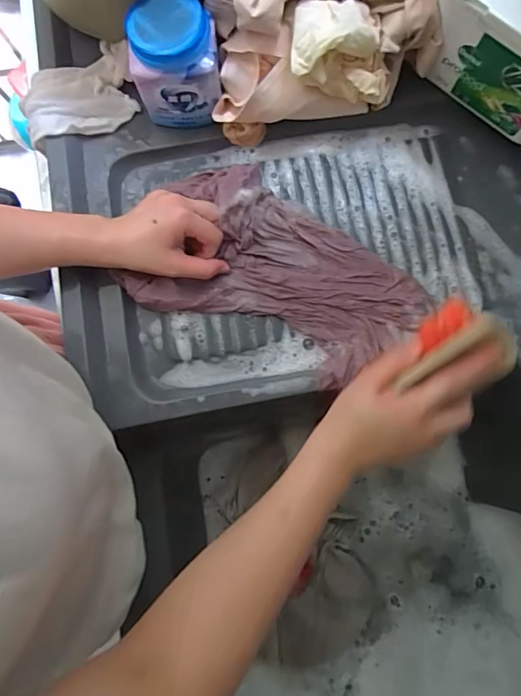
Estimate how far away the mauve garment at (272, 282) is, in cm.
50.3
